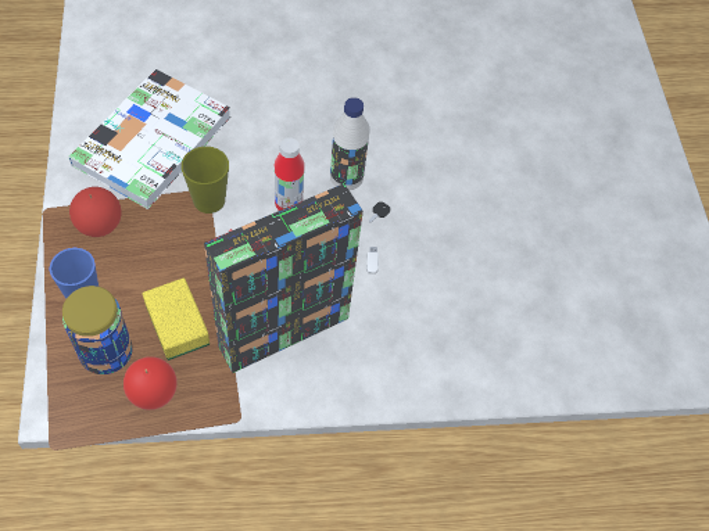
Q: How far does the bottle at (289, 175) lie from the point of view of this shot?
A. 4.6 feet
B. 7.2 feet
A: A
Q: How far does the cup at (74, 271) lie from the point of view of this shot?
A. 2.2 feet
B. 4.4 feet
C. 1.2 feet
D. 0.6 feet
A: B
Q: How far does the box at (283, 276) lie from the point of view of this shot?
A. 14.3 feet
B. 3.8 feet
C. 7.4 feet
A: B
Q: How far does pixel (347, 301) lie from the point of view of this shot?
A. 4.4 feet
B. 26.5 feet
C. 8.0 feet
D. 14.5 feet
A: A
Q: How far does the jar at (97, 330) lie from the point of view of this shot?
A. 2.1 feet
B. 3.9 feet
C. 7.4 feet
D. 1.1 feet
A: B
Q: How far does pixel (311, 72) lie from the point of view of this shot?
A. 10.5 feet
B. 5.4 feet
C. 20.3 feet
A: B
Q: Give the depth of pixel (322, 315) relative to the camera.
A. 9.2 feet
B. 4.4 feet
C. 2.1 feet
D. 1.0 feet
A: B
